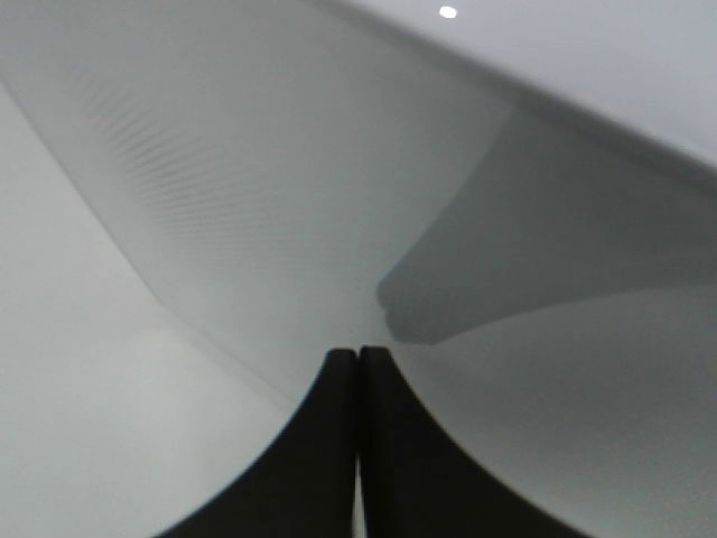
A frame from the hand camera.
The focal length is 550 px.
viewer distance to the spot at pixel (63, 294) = 30.6 cm.
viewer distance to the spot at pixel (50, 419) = 27.4 cm.
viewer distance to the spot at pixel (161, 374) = 28.4 cm.
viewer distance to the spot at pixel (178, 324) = 29.7 cm.
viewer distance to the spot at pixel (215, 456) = 26.5 cm.
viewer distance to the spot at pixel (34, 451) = 26.7 cm.
